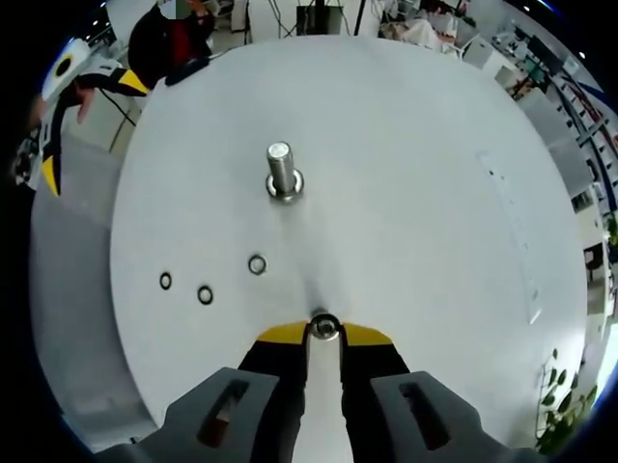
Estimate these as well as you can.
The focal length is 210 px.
How far is the spot at pixel <211, 250> from me, looking through this camera? 183mm or so.
What's farther from the viewpoint: the spot at pixel <171, 378> or the spot at pixel <435, 129>? The spot at pixel <435, 129>, by depth.
Which sits further from the lens, the spot at pixel <162, 330> or the spot at pixel <418, 177>? the spot at pixel <418, 177>
Distance of the spot at pixel <435, 129> relative to the spot at pixel <324, 143>? Somewhere around 179mm.
How far apart are the spot at pixel <162, 330> and the spot at pixel <171, 378> in real space, point to point? Straight line: 59mm.
How far into the scene is the spot at pixel <324, 143>, counting from the camera? The camera is 221mm from the spot at pixel <324, 143>.
